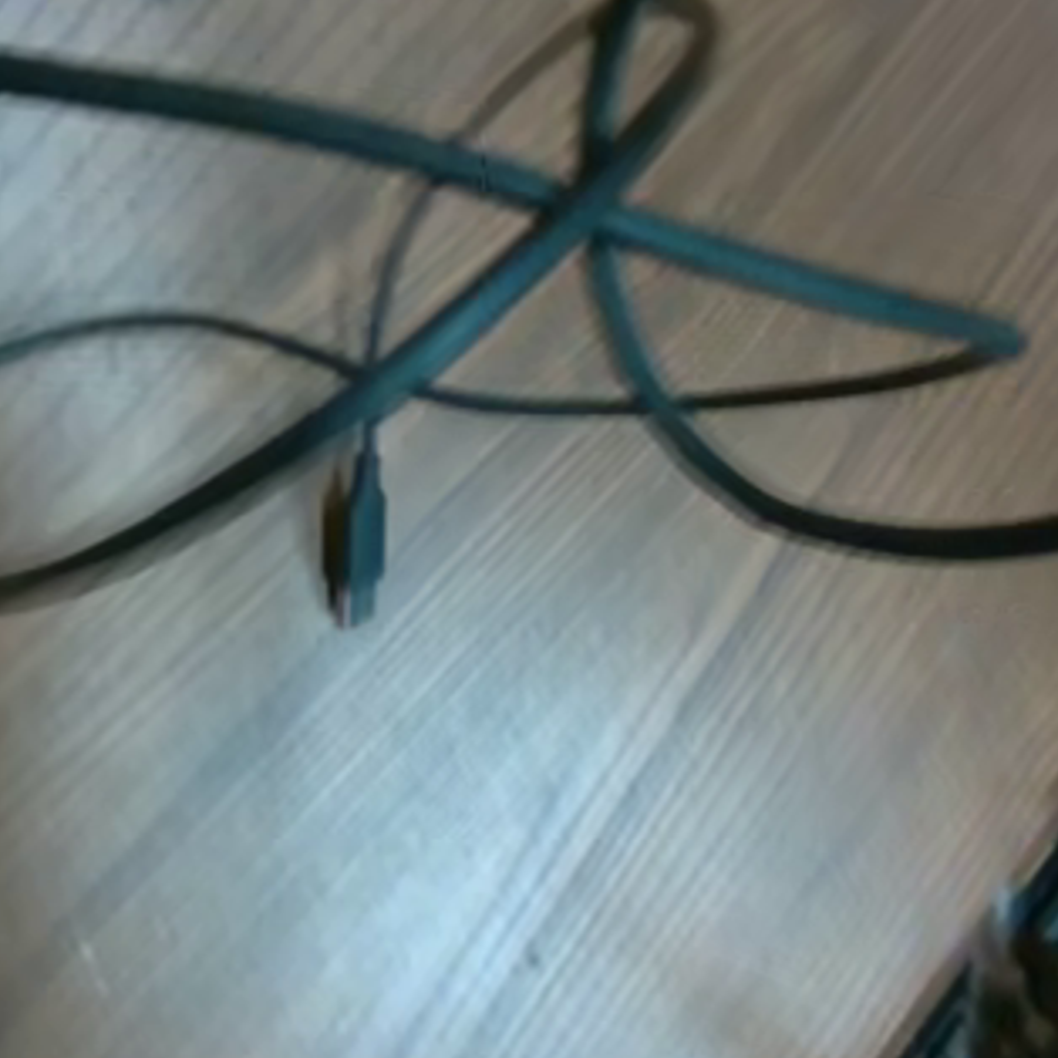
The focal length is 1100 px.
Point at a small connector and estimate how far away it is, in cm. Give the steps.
Position in the image: (355, 520)
Edges: (355, 456), (355, 625)
Size in pixels = 625 - 456 = 169 px
Real size ≈ 4.7 cm
Depth = focal length · real size / size in pixels = 1100 · 4.7 / 169 = 30.6 cm
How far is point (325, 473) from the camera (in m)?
0.296
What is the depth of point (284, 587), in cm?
29.7
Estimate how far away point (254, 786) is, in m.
0.303
